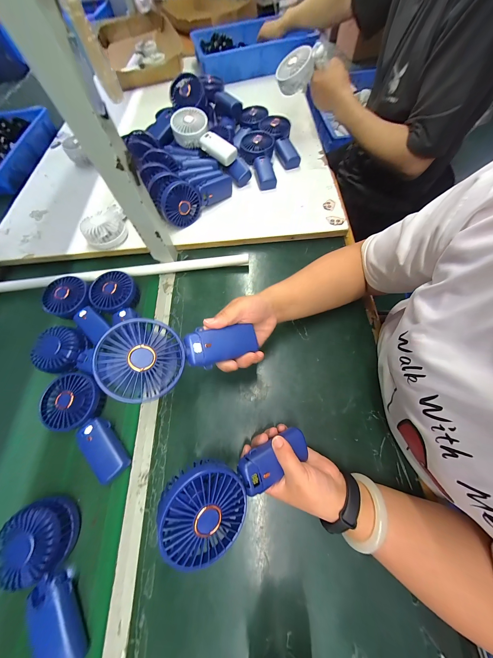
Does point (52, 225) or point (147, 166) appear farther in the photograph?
point (52, 225)

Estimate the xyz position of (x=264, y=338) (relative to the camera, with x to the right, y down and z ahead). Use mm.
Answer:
(28, 14, 326)

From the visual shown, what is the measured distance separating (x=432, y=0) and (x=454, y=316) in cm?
68.7

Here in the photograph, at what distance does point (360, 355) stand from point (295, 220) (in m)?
0.337

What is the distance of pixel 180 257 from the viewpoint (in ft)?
1.609

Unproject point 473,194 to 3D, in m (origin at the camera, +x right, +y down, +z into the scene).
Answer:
(0.201, -0.119, 0.191)

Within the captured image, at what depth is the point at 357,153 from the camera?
677 mm

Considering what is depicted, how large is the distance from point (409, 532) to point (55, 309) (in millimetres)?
640

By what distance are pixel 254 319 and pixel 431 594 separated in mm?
351

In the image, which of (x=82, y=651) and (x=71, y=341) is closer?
(x=82, y=651)

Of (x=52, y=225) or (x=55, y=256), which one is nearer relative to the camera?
(x=55, y=256)

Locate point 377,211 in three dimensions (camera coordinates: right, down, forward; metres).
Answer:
(0.452, -0.403, 0.738)

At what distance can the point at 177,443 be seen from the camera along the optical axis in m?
0.337

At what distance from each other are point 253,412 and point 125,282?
353mm

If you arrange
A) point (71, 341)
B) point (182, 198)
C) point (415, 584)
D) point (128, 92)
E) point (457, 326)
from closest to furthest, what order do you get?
point (457, 326), point (415, 584), point (71, 341), point (182, 198), point (128, 92)

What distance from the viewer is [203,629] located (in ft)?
0.859

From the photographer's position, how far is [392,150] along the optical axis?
50.9 cm

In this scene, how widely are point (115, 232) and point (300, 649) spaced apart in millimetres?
707

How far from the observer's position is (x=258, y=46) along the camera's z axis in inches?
29.20

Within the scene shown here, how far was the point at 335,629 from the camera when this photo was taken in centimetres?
24.9

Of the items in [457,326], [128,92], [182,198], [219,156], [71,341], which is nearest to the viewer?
[457,326]

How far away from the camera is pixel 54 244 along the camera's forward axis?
505 mm

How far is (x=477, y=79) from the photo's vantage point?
39.7cm
